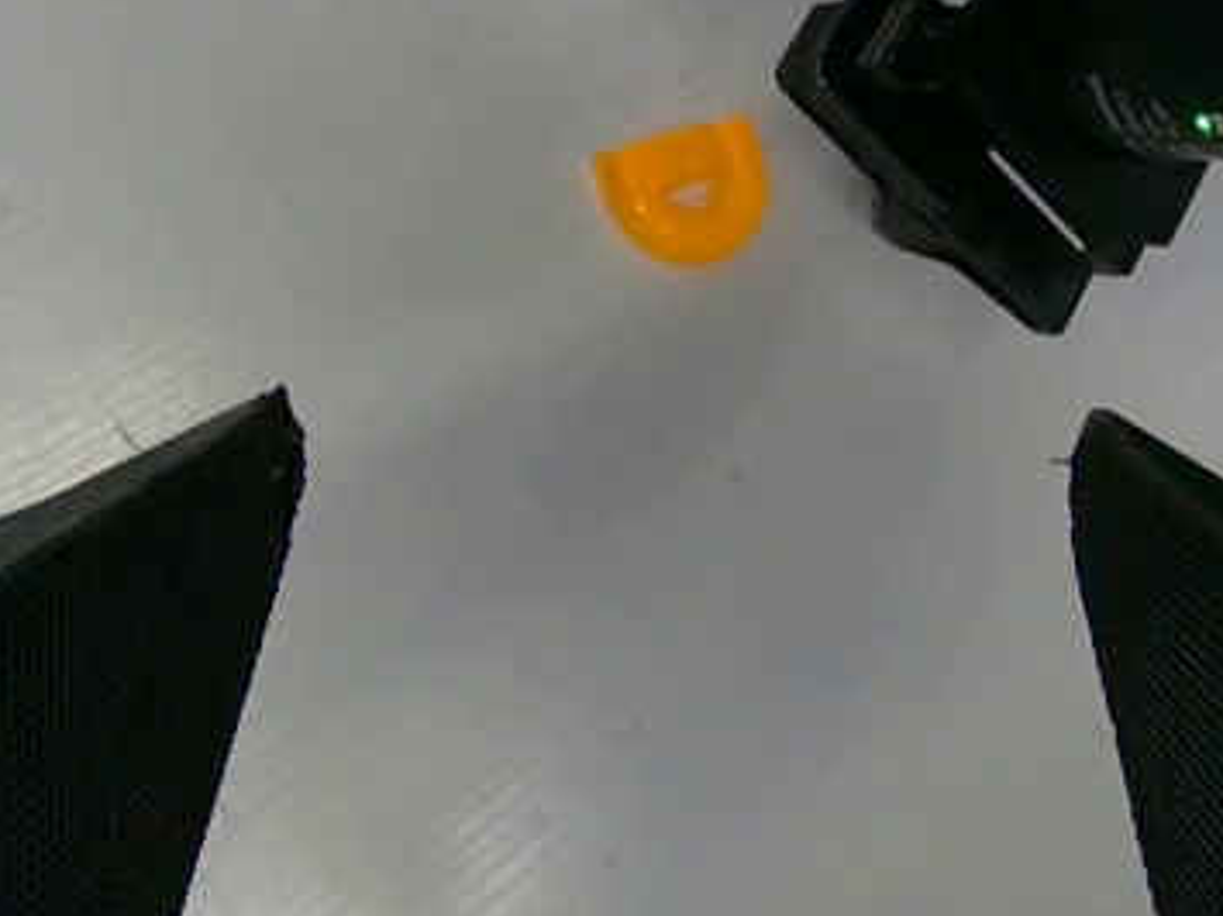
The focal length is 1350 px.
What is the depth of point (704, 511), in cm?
38.9
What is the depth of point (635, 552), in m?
0.382
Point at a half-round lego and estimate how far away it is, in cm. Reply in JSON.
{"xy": [680, 191], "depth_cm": 39.1}
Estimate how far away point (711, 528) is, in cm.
38.9
